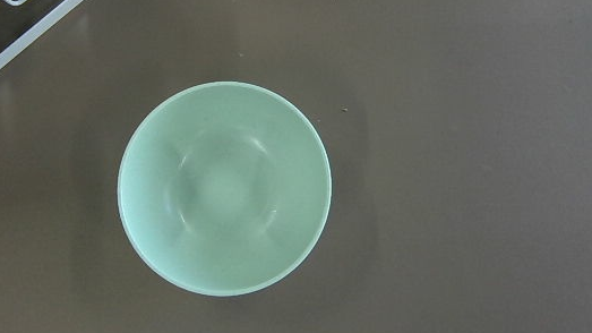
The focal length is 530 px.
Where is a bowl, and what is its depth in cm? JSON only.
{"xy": [162, 179], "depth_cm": 36.8}
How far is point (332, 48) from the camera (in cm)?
41.1
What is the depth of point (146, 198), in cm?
35.0
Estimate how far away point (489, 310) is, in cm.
37.7
